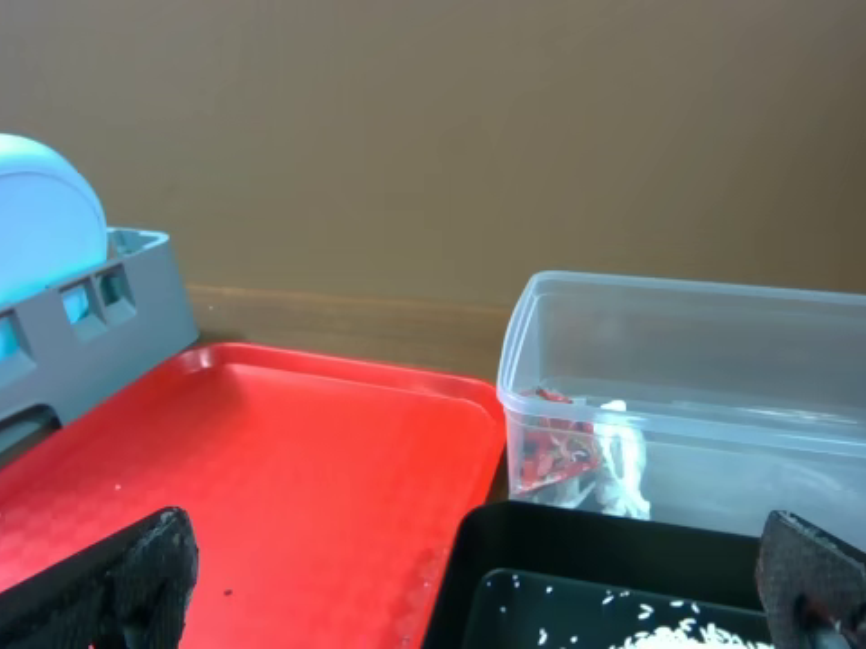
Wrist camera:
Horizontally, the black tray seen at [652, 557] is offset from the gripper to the right.
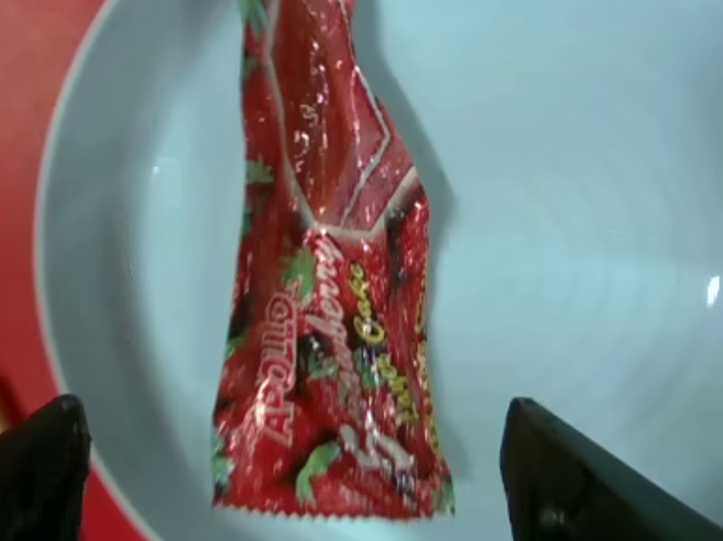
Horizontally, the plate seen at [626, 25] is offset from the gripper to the right.
